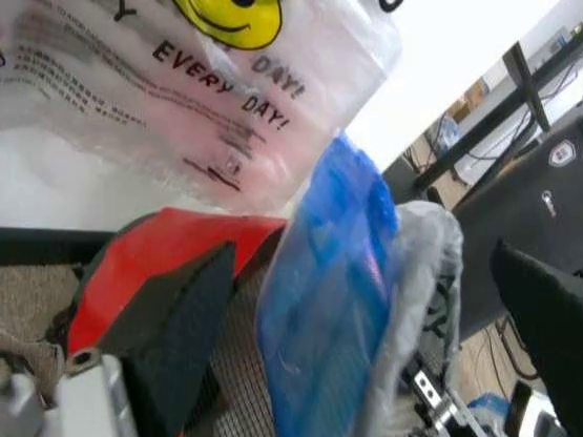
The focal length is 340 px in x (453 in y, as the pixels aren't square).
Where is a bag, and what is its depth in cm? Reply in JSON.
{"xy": [223, 99], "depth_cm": 30.0}
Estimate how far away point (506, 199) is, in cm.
71.0
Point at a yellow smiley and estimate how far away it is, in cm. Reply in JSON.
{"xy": [242, 23], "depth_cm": 26.1}
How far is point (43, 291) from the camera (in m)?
0.405
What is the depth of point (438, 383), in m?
0.325
